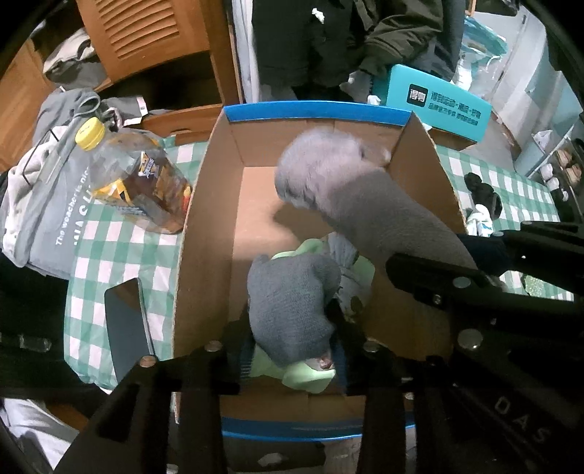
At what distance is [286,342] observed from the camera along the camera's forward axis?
0.079 meters

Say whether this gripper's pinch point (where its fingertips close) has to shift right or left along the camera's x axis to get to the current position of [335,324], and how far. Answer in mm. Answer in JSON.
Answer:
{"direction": "right", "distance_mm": 20}

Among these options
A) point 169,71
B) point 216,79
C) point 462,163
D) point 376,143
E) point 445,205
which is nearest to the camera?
point 445,205

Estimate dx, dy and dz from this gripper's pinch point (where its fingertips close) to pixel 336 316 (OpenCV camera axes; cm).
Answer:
(2.1, -0.3, -3.4)

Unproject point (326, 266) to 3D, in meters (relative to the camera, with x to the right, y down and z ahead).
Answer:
(0.016, 0.009, 0.097)

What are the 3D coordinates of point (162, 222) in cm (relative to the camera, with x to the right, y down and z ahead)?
(-15.6, -2.8, 24.0)

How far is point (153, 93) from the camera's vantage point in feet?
2.067

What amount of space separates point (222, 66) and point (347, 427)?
30.95 inches

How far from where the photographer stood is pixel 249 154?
28.7 centimetres

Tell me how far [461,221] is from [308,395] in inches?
8.67

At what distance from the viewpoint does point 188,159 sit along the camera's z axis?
1.048 feet

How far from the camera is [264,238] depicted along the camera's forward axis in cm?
27.3

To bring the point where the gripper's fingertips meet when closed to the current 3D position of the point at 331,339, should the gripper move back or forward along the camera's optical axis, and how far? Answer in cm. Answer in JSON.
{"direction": "back", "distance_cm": 4.3}

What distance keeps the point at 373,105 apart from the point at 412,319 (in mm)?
251

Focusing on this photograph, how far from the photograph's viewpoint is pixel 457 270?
0.219 feet

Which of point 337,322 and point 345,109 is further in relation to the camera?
point 345,109

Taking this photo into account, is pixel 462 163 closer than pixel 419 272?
No

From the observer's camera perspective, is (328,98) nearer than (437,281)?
No

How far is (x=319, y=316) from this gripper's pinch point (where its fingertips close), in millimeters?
51

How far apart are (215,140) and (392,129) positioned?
0.208m

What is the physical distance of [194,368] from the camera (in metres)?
0.064

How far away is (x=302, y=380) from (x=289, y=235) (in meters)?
0.168

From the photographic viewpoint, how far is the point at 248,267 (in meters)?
0.259

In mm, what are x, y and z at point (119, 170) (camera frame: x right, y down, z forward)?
(-159, -69, 153)

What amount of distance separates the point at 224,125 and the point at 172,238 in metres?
0.168

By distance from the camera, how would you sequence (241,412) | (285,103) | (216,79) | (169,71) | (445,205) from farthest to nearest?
(169,71) > (216,79) > (285,103) > (445,205) > (241,412)

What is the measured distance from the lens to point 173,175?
8.99 inches
